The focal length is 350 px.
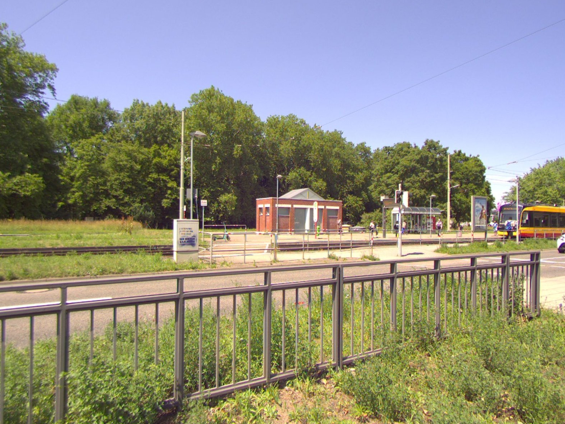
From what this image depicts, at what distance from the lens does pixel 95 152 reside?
5657 centimetres

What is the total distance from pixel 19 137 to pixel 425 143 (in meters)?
59.4

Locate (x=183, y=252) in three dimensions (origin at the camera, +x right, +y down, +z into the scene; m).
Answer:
(-3.19, 1.26, 11.28)

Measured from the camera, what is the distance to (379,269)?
11.5 m

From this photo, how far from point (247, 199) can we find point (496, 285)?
5658 cm

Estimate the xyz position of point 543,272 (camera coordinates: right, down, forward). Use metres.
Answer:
(7.85, 1.75, 11.03)

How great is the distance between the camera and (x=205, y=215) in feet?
176

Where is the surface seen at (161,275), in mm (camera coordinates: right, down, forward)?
(-3464, 1728, 9941)

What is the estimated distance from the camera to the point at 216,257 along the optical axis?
12.8 meters

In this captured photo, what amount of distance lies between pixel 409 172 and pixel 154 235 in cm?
5012

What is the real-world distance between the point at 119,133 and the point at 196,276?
178 ft

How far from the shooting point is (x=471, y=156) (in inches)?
2974

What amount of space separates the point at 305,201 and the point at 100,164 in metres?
29.7

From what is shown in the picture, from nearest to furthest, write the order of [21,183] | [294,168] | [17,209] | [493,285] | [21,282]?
[493,285], [21,282], [21,183], [17,209], [294,168]

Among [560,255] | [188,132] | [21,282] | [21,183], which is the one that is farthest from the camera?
[21,183]

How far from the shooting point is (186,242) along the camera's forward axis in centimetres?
1129

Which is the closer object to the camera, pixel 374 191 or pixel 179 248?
pixel 179 248

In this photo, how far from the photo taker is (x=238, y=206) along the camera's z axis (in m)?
59.2

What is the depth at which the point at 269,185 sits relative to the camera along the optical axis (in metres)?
69.3

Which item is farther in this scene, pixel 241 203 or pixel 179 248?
pixel 241 203

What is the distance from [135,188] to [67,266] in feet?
140

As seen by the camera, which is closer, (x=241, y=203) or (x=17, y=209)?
(x=17, y=209)

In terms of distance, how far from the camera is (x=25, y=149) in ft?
128
